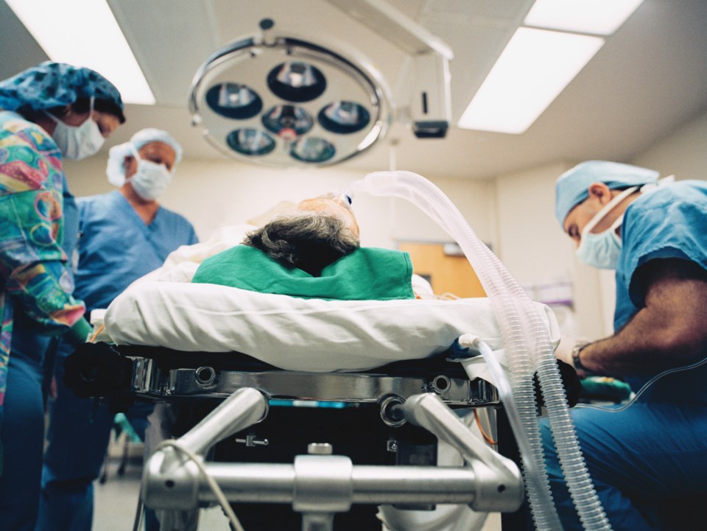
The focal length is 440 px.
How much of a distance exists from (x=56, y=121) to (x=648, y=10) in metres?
2.39

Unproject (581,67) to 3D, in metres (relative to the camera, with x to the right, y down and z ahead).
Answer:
(1.20, -1.05, 2.33)

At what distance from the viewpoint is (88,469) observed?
1.28 metres

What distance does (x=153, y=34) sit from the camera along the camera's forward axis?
191 centimetres

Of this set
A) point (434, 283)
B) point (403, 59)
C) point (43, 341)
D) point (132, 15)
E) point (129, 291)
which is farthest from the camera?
point (434, 283)

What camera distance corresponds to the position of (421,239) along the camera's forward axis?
3.51 meters

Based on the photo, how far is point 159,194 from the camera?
1.78 meters

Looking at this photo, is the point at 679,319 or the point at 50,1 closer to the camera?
the point at 679,319

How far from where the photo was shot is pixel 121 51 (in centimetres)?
178

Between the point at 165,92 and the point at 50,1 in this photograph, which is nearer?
the point at 50,1

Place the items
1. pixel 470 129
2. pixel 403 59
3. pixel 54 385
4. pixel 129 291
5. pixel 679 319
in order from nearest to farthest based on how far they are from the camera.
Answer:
pixel 129 291 → pixel 679 319 → pixel 54 385 → pixel 403 59 → pixel 470 129

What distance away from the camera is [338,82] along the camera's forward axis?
1079 millimetres

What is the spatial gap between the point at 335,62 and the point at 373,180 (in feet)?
1.04

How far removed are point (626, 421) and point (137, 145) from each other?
1.89m

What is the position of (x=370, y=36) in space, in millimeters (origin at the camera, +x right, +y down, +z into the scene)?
(80, -1105, 2127)

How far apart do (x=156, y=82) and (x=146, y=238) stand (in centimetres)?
100

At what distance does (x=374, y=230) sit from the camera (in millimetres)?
3412

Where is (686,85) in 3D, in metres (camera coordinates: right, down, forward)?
(1.81, -0.98, 2.40)

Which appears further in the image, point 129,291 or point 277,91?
point 277,91

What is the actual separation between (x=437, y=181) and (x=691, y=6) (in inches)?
73.0

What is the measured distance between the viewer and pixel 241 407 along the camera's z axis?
18.7 inches

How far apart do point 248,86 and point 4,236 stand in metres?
0.61

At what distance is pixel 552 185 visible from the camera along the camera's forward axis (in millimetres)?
3289
